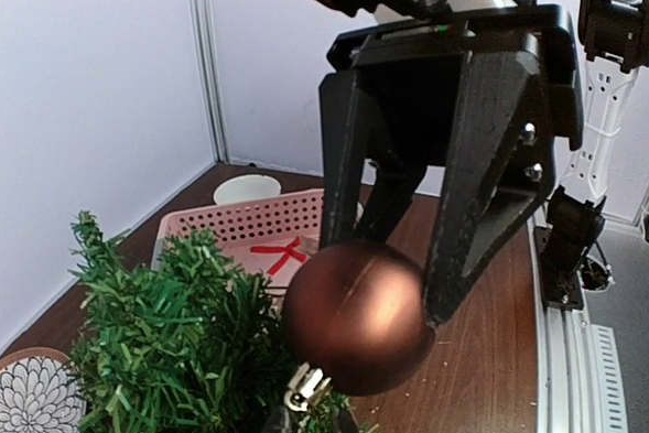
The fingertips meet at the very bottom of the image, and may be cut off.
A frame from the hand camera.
Which way must you shift to be aligned with the ball @ column 355, row 320: left or right?
right
How much higher or lower than the tool line is the ball @ column 355, row 320, as seen by the wrist camera? No need to be exact.
up: 0.03 metres
